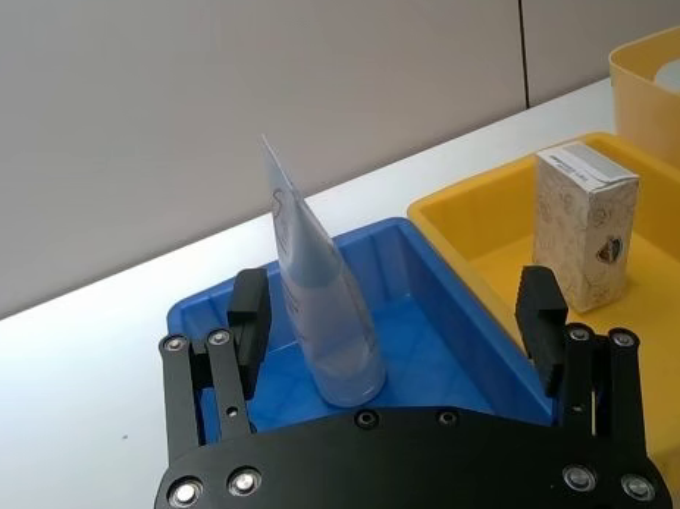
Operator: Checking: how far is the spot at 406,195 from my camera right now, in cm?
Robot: ~55.7 centimeters
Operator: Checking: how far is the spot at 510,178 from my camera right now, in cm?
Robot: ~43.3 centimeters
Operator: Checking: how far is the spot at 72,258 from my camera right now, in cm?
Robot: ~53.2 centimeters
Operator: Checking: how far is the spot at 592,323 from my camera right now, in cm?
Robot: ~38.3 centimeters
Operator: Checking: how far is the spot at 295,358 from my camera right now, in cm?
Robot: ~42.2 centimeters
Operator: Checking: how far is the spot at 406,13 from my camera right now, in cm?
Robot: ~53.6 centimeters
